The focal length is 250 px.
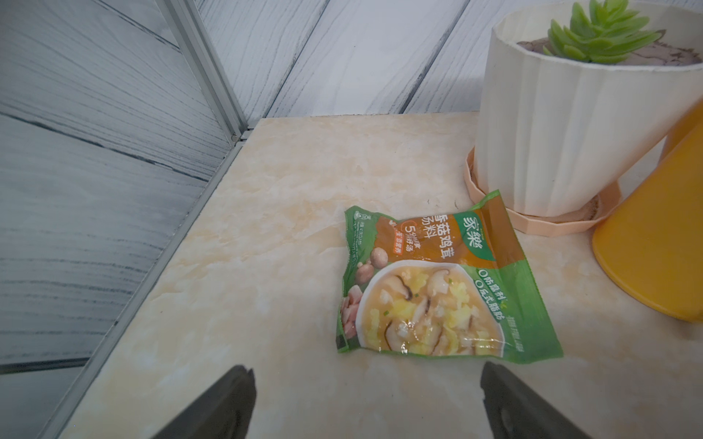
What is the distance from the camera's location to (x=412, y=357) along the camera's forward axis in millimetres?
171

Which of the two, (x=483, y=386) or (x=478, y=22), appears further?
(x=478, y=22)

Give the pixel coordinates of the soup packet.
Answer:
(437, 281)

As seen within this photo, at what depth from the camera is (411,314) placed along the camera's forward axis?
0.571 ft

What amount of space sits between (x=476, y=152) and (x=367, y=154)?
0.450 ft

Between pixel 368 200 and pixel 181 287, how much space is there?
0.646 feet

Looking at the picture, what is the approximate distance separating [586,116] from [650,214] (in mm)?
82

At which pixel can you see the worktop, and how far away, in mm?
[267, 228], 259 mm

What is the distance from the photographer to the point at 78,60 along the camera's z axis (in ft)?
0.743

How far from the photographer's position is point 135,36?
0.270 meters

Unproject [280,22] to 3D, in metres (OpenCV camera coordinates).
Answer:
(-0.104, -0.256, 0.319)

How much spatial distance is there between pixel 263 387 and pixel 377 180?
216 millimetres

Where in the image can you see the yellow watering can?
[654, 243]

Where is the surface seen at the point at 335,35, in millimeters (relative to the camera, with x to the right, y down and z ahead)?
(-32, -242, 321)

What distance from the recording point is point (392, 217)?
25.2 cm

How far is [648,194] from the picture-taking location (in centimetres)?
16.7

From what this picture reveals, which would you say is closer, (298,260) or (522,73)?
(522,73)

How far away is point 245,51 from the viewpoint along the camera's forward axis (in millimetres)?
348

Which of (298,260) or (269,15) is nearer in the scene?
(298,260)

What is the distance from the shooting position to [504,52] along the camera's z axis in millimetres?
164
